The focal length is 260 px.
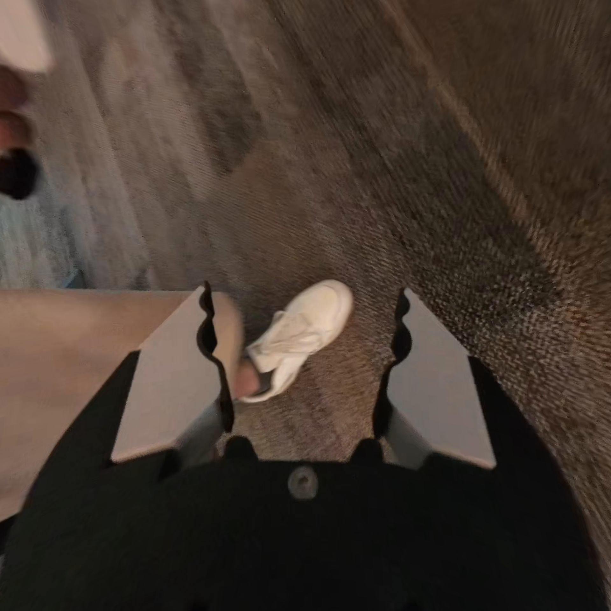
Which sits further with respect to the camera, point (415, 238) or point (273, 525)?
point (415, 238)

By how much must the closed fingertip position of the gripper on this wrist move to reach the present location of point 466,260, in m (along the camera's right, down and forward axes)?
(0.230, -0.050, 0.215)

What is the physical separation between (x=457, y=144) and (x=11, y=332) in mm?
515

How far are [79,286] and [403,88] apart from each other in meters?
1.226

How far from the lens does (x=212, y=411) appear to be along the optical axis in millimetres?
68

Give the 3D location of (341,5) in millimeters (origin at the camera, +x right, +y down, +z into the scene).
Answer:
(60, -503, 430)

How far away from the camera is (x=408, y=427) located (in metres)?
0.065

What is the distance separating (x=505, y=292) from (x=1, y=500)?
52.9 cm

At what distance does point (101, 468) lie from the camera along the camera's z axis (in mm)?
55

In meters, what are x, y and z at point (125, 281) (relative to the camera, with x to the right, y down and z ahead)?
(-0.587, -0.079, 0.836)

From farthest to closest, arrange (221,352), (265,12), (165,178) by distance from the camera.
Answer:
(165,178)
(265,12)
(221,352)

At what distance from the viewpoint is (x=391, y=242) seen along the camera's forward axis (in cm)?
41.7

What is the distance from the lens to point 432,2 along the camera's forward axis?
1.196 ft

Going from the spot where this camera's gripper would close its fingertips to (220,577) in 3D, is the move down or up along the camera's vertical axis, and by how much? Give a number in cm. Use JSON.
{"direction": "down", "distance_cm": 5.6}

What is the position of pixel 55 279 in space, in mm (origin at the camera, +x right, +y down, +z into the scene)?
(-1107, -113, 1135)

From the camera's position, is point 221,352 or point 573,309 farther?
point 573,309

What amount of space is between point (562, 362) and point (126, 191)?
1.090 m

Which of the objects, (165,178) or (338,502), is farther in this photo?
(165,178)

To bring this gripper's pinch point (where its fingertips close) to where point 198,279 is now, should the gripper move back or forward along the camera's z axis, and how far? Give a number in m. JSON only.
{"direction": "forward", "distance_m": 0.506}

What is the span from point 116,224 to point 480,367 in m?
1.057

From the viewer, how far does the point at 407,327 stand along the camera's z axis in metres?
0.098

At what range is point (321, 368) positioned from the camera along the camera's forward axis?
0.496 metres

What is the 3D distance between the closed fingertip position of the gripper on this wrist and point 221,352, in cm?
17.8

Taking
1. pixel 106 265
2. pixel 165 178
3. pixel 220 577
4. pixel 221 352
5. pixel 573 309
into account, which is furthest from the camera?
pixel 106 265

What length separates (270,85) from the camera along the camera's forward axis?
0.511 metres

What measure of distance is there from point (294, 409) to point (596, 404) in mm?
446

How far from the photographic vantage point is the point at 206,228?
0.631 metres
